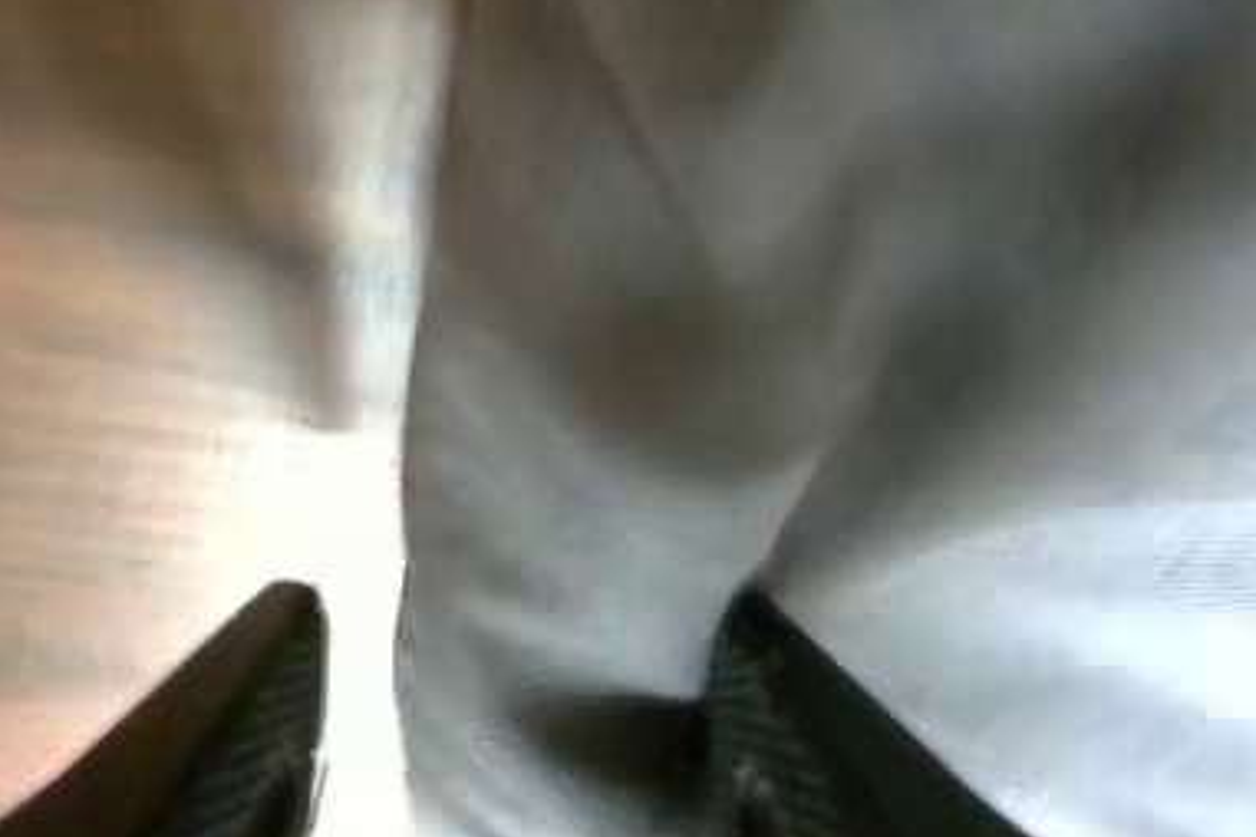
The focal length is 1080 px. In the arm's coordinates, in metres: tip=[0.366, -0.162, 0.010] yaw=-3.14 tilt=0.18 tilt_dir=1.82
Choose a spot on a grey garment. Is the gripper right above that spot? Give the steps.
Grey garment: at (1000, 285)
Where the gripper would land: (508, 477)
Offset right in the picture ≈ 0.047 m
Offset up in the picture ≈ 0.022 m
Picture right, in the arm's axes = (cos(yaw), sin(yaw)) = (cos(-3.14), sin(-3.14)) = (-1.000, -0.002)
Picture up, in the arm's axes = (-sin(yaw), cos(yaw)) = (0.002, -1.000)
Move = offset right · picture right + offset up · picture up = 0.047 · (-1.000, -0.002) + 0.022 · (0.002, -1.000) = (-0.047, -0.022) m
Goal = tip + move = (0.366, -0.162) + (-0.047, -0.022) = (0.319, -0.184) m
Length of the move = √((-0.047)² + (-0.022)²) = 0.052 m
Lined up (within 0.02 m)? 0.052 ≥ 0.02, so no
